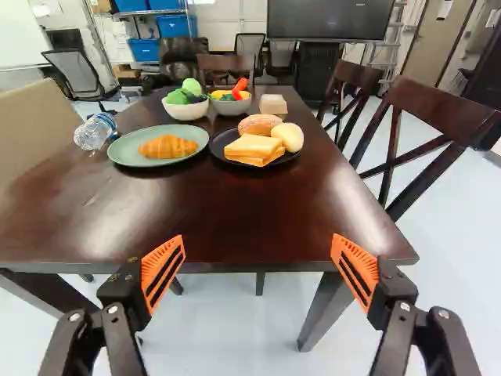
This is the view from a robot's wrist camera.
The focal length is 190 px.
1. Estimate the round bun at pixel column 291, row 135's real width, not how big it looks in the image. (Unit: millimetres)
about 61 mm
2. What's the range from the camera to the dark plate at pixel column 225, row 137? (Unit: millimetres)
about 556 mm
